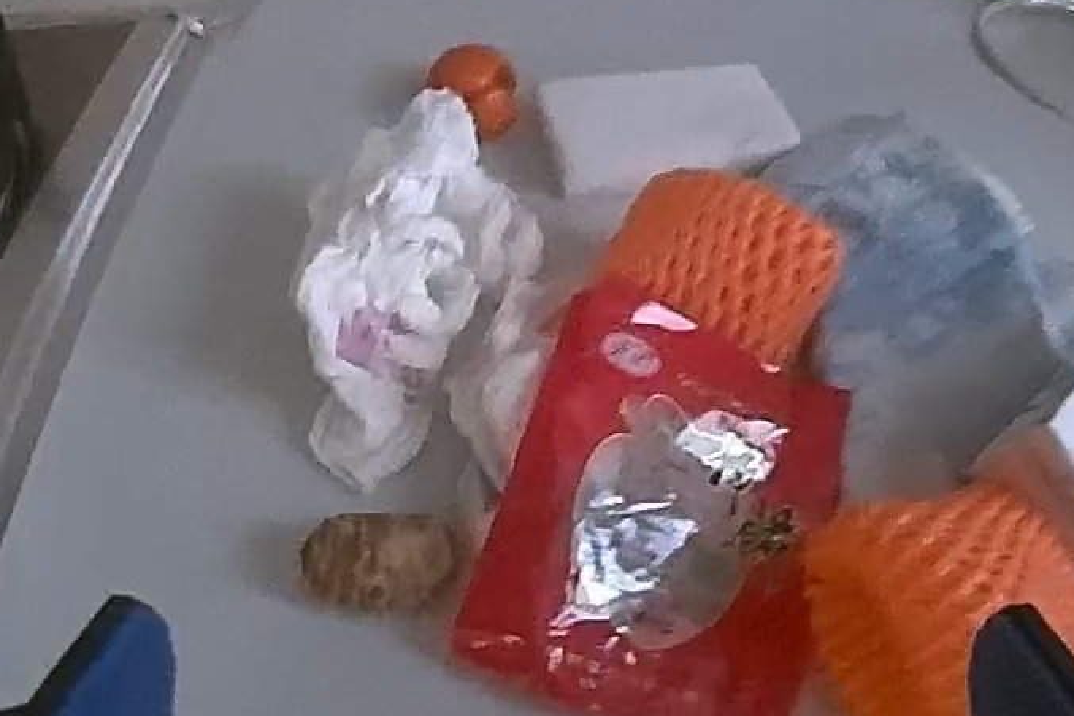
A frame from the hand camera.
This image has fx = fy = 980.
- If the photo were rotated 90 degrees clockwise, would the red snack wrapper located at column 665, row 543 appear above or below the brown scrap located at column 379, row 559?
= below
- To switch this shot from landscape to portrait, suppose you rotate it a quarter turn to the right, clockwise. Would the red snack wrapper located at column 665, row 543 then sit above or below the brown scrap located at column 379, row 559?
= below
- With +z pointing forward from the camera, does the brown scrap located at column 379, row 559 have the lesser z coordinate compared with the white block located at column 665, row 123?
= yes
